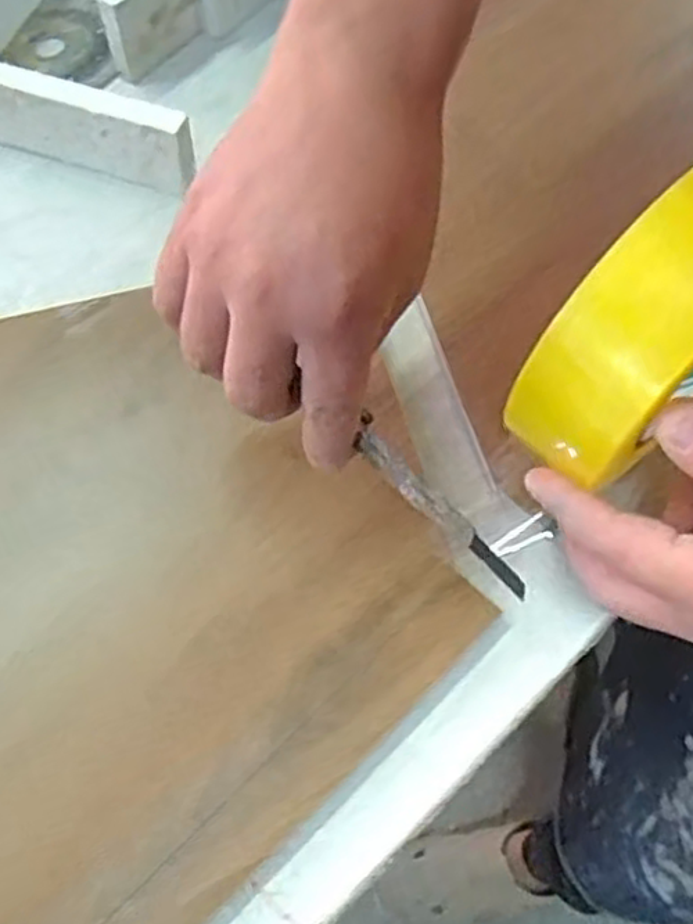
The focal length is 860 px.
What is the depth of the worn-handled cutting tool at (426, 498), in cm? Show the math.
Opposite edges: (359, 428), (520, 601)
Actual size across the view ≈ 9.2 cm
Apparent size = √((520 − 359)² + (601 − 428)²) = 236 px
Depth = focal length × actual size ÷ apparent size = 860 × 9.2 ÷ 236 = 33.5 cm
